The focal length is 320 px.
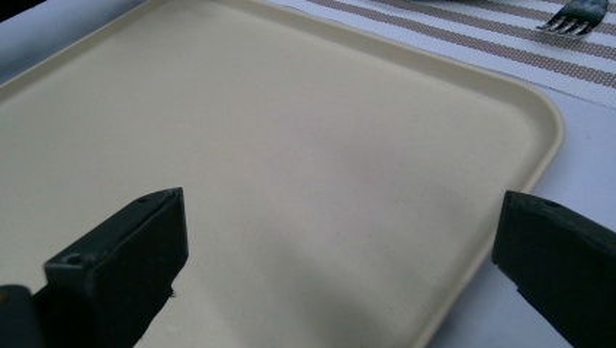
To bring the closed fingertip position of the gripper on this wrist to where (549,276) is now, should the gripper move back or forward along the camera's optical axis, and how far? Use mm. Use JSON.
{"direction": "back", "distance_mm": 41}

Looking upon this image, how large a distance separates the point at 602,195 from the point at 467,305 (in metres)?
0.078

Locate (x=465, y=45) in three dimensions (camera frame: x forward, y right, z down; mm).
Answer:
(205, 103, -84)

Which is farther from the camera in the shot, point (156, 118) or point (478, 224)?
point (156, 118)

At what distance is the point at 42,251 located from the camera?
6.99 inches

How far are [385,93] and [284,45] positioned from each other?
0.320ft

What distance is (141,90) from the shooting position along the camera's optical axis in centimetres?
24.9

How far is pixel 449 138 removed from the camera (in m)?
0.163

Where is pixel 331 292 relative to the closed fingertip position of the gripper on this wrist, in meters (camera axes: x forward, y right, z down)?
(0.020, 0.001, 0.043)

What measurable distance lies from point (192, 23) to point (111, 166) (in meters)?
0.165

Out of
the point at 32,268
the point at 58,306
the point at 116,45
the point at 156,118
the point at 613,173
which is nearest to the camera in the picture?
the point at 58,306

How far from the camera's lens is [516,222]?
0.264 feet

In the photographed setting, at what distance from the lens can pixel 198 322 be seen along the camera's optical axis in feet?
0.450

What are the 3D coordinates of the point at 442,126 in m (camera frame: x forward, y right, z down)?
(0.168, 0.072, -0.025)

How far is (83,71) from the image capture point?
289 mm

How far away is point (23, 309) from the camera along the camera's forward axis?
48mm

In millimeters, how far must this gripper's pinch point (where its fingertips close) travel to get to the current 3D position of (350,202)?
44

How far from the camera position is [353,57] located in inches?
8.51

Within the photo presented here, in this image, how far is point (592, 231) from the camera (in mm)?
65

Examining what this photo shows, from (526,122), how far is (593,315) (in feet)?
0.399

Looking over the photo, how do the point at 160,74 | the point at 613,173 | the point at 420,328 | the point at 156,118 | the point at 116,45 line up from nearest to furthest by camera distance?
the point at 420,328, the point at 613,173, the point at 156,118, the point at 160,74, the point at 116,45

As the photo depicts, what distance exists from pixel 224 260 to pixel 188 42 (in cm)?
21.3

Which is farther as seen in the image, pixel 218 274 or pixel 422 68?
pixel 422 68

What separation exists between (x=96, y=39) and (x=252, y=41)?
172 millimetres

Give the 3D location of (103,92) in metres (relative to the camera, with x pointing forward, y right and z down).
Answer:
(0.261, -0.169, -0.068)

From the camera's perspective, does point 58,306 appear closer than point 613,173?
Yes

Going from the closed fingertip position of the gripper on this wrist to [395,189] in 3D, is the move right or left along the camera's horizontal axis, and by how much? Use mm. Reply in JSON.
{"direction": "right", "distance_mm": 34}
